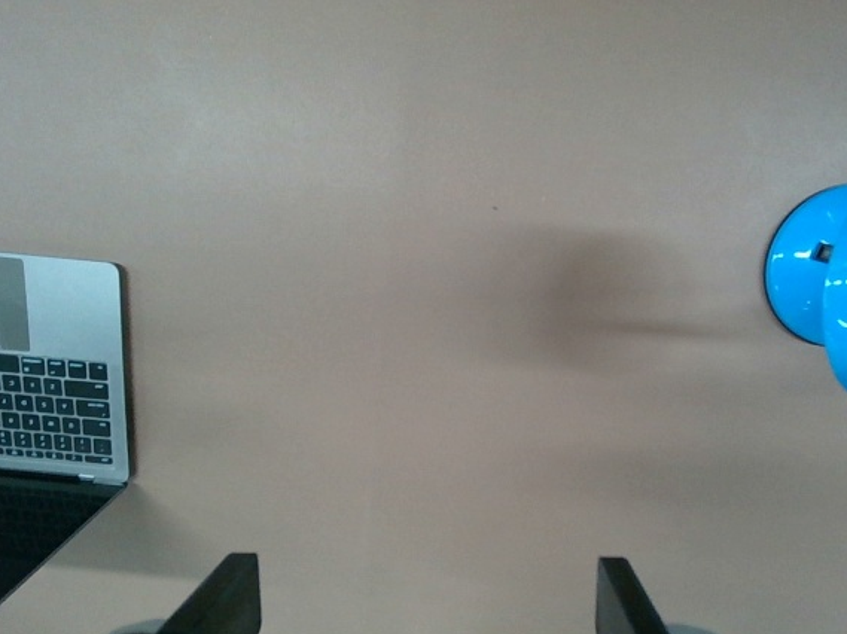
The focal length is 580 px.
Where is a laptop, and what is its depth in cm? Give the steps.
Position in the image: (58, 356)
Opposite edges: (61, 258), (61, 546)
Apparent size = 546 − 258 = 288 px
True size ≈ 24.9 cm
Depth = focal length × true size / apparent size = 580 × 24.9 / 288 = 50.1 cm
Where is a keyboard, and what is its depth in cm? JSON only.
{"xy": [48, 401], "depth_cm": 53.3}
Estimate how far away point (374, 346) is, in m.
0.528
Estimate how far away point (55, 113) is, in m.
0.489
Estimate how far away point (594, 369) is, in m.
0.530
